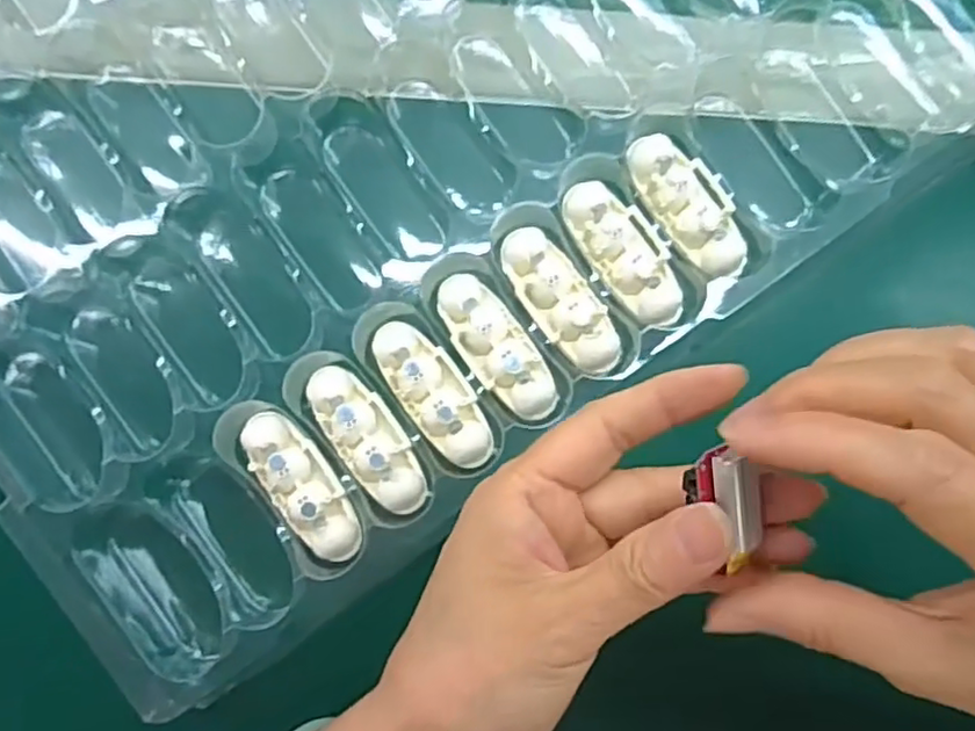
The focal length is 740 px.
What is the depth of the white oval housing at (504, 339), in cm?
28.6
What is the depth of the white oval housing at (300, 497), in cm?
28.3
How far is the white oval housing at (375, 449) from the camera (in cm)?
28.3
